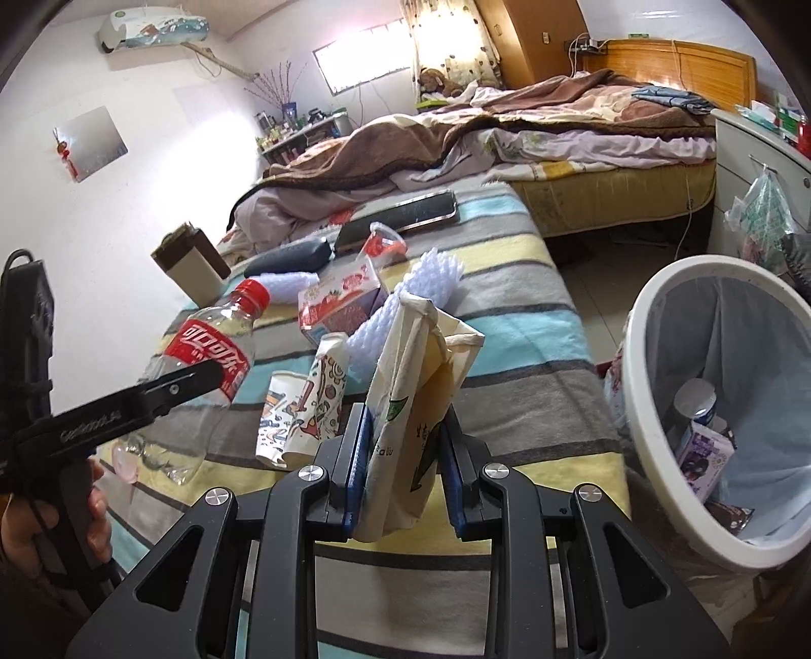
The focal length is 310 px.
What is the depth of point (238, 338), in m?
0.186
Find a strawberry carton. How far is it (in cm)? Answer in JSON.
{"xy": [347, 294], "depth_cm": 23.9}
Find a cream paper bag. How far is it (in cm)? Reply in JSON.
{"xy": [429, 351], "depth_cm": 9.5}
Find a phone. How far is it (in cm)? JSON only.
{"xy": [437, 209], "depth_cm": 34.9}
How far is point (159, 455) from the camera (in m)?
0.138
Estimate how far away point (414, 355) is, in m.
0.088
